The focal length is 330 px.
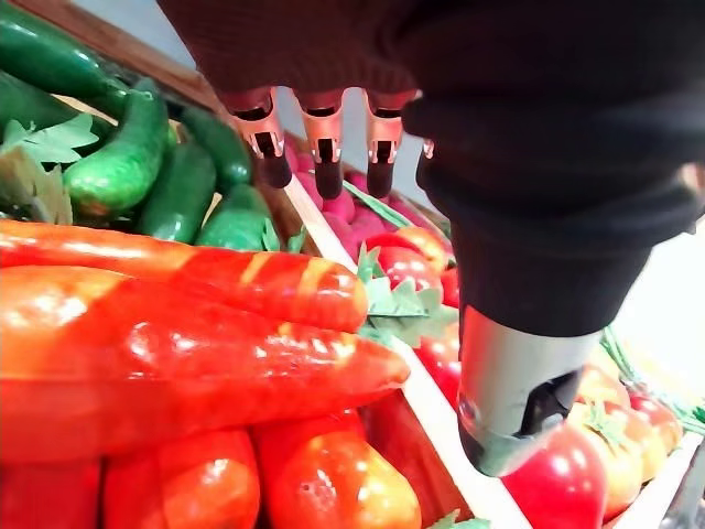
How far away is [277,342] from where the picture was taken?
12.7 cm

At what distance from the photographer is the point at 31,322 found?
83mm

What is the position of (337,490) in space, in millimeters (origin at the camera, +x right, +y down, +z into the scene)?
(-9, 76, 118)

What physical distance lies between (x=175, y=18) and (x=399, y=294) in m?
0.174

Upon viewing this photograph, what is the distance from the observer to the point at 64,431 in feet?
0.278

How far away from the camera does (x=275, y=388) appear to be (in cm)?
12.2

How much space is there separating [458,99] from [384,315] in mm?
168

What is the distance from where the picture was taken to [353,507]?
0.114 meters

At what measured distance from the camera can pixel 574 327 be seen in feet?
0.222

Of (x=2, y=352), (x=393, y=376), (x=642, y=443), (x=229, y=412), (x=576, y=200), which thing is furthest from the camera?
(x=642, y=443)

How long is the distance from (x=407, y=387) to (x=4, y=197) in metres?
0.238

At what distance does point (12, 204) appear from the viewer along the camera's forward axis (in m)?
0.180

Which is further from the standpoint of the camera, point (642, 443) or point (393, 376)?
point (642, 443)

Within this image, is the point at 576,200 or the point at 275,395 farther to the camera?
the point at 275,395

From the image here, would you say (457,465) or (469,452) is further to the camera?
(457,465)

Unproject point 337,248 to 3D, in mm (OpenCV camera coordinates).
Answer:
(-20, -22, 277)

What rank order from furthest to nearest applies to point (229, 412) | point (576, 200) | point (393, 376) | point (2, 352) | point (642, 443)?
point (642, 443) → point (393, 376) → point (229, 412) → point (2, 352) → point (576, 200)

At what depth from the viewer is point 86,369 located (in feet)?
0.284

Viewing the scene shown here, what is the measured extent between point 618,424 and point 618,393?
74 mm

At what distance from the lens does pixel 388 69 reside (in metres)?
0.073

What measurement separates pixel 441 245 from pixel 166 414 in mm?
343

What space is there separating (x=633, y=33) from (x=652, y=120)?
11mm

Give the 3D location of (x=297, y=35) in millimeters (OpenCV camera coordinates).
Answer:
(-13, -48, 67)
